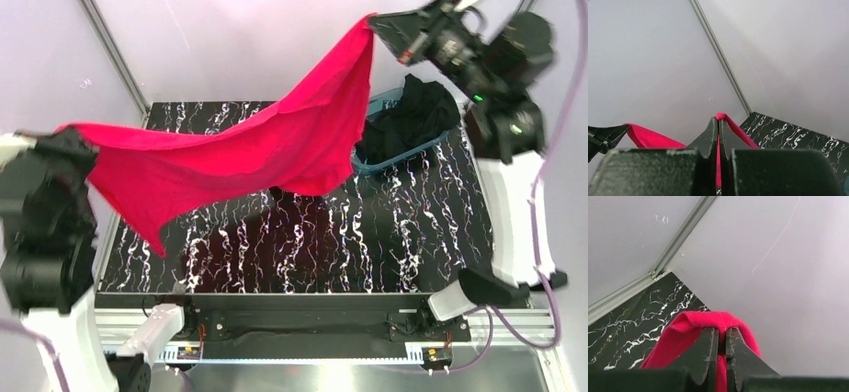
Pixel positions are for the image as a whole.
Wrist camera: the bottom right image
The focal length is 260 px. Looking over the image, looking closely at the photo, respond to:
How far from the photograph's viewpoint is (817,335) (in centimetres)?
78.3

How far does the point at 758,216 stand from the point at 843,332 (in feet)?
1.353

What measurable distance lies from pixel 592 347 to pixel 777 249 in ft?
1.758

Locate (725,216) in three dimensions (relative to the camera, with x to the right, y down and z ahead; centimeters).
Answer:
(1.9, -22.3, 74.5)

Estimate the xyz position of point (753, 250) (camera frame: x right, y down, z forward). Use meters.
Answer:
(0.101, -0.126, 0.754)

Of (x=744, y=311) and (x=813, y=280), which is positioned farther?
(x=744, y=311)

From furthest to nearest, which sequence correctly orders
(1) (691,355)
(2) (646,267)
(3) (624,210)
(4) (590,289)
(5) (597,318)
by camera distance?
(2) (646,267)
(5) (597,318)
(4) (590,289)
(3) (624,210)
(1) (691,355)

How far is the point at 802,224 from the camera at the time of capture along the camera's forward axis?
0.658 m

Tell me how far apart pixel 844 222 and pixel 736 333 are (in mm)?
603

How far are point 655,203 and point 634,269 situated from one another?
269 mm

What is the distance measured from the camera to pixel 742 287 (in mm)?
828

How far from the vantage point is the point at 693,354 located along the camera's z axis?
3.81 inches

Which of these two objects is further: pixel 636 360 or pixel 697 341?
pixel 636 360

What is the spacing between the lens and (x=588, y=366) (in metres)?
0.591

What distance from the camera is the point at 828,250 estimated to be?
657 millimetres

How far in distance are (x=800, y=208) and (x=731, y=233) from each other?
0.688 feet

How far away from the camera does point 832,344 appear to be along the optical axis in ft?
2.544

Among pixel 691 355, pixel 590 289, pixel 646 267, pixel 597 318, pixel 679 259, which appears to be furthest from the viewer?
pixel 679 259

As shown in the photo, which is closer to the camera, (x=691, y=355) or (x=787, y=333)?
(x=691, y=355)

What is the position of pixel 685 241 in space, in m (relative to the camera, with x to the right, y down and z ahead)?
(-0.105, -0.170, 0.847)

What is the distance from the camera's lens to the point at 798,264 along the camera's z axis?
711 millimetres

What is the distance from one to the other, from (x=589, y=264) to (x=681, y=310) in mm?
378

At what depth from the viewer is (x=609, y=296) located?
2.406 feet
